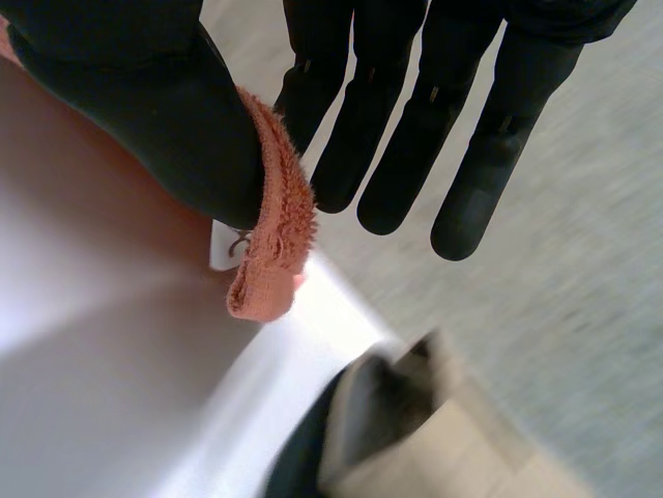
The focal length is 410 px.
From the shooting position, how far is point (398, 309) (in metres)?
0.599

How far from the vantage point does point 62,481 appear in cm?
16.6

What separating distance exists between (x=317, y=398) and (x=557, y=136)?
411mm

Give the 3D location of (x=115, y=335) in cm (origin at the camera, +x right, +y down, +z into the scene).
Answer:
(-12.1, 5.1, 23.2)

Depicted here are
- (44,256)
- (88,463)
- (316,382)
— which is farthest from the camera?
(316,382)

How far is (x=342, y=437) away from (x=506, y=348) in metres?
0.408

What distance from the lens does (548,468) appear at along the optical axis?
188 millimetres

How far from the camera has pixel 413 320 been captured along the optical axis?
0.598 meters

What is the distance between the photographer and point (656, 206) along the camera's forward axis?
1.559ft

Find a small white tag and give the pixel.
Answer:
[223, 243]

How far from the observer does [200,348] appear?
0.277 metres

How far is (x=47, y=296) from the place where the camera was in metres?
0.214

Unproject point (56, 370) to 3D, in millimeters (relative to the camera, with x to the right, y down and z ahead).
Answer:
(-130, 60, 193)

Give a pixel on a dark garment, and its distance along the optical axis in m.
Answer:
(306, 463), 0.257 m

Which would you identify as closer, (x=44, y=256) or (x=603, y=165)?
(x=44, y=256)

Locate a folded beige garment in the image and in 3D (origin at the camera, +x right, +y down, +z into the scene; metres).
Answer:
(467, 445), at (0.058, 0.083, 0.168)

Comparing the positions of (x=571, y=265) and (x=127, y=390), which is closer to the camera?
(x=127, y=390)

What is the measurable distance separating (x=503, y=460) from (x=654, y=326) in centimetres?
47.1

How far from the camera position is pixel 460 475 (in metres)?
0.160
